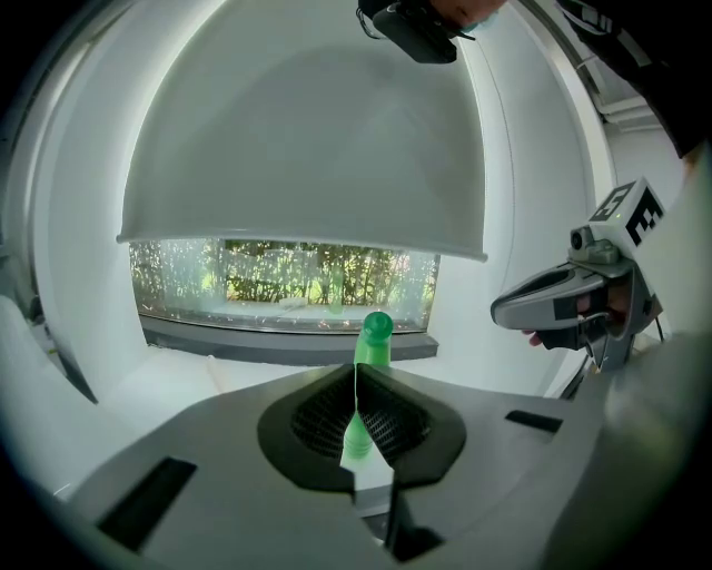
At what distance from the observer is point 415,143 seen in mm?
233

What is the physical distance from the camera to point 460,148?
0.247 meters

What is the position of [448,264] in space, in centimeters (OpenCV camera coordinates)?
(27.0, -6.0, 45.2)

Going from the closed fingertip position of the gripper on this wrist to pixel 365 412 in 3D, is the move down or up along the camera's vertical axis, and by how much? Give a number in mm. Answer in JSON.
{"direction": "down", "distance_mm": 32}

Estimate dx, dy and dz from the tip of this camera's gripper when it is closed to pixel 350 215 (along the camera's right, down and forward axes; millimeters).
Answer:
(-16, -158, 130)

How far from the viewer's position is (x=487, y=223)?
0.301 metres

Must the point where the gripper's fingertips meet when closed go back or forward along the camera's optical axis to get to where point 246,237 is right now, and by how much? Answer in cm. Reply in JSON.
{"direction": "forward", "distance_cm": 10.8}

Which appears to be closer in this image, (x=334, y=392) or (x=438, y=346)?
(x=334, y=392)

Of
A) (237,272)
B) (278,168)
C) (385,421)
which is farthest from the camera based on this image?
(237,272)

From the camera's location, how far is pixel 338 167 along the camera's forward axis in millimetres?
223

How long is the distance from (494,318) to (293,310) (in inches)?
19.04

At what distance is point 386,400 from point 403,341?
0.407 metres

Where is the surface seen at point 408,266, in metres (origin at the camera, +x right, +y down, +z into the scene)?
(0.165, -0.058, 0.513)

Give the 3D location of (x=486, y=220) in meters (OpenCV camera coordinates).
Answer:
(0.285, -0.140, 0.300)

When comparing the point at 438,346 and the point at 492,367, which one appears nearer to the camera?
the point at 492,367

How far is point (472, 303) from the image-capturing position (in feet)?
1.189

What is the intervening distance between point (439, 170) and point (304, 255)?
15.37 inches

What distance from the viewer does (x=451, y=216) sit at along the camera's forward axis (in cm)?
27.0

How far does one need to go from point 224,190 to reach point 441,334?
0.603m

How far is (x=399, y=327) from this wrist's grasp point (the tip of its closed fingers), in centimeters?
43.5

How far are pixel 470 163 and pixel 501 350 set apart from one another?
389mm

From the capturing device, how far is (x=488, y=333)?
0.306 meters

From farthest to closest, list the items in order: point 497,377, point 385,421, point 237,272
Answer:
point 237,272 > point 497,377 > point 385,421

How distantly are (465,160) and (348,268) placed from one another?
0.396 meters

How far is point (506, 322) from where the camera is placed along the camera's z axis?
5.19 inches

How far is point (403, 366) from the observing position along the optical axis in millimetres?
403

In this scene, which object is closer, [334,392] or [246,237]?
[334,392]
